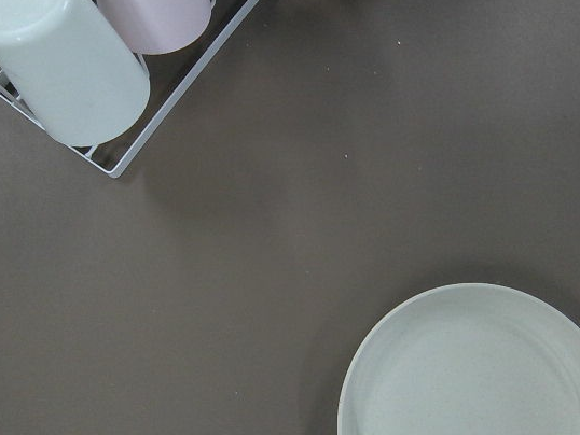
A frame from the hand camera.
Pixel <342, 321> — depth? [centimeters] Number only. 38.0
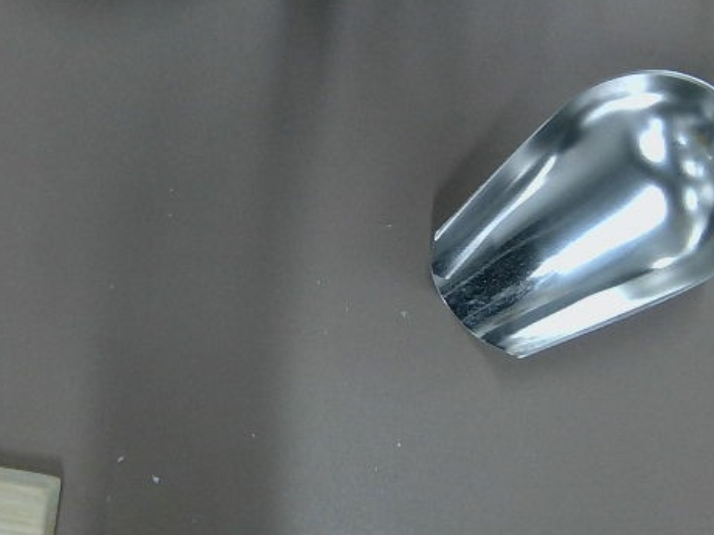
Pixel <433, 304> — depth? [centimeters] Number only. 34.7
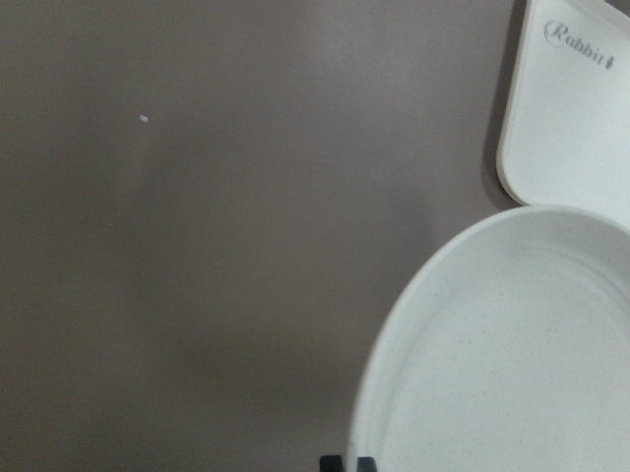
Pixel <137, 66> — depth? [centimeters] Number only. 26.8
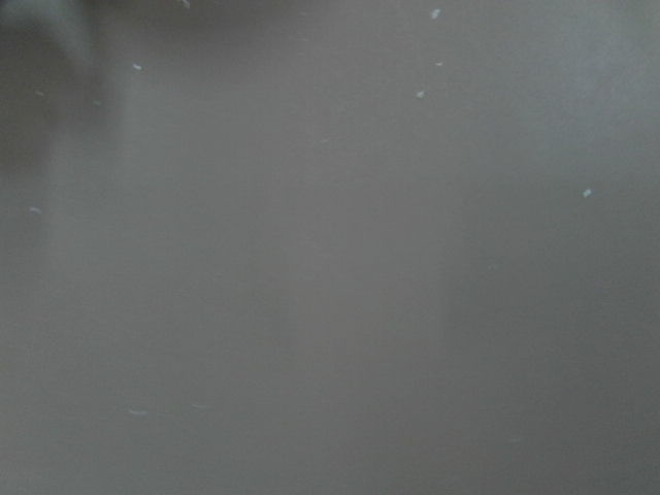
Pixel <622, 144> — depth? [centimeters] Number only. 30.0
